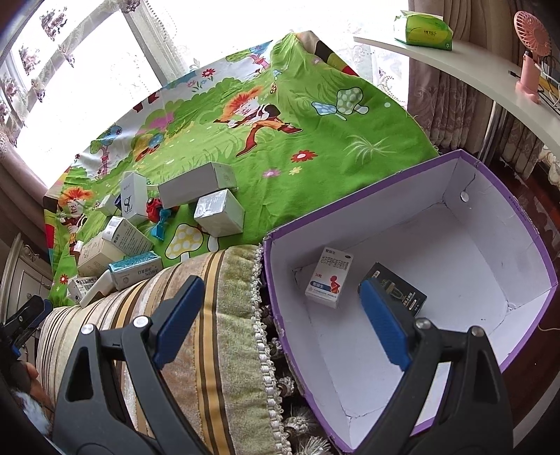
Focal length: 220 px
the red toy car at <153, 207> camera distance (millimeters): 287
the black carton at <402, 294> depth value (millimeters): 214
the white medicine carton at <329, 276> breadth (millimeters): 41
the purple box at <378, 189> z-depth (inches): 8.9
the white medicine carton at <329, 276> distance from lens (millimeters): 251
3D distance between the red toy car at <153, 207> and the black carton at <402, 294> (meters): 0.361
